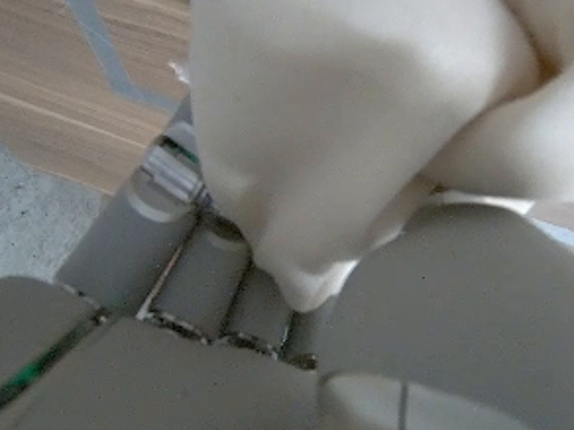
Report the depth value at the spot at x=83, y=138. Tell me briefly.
Estimated at 45.0 cm.
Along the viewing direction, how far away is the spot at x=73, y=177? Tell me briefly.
Approximately 56.2 cm.
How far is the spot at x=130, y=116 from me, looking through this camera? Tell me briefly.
The depth is 37.6 cm.
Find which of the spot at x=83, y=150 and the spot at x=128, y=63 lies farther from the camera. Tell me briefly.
The farther one is the spot at x=83, y=150.
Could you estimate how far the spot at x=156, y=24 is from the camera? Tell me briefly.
It's roughly 26.6 cm from the lens.
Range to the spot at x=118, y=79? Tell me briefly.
33.1 cm or so.
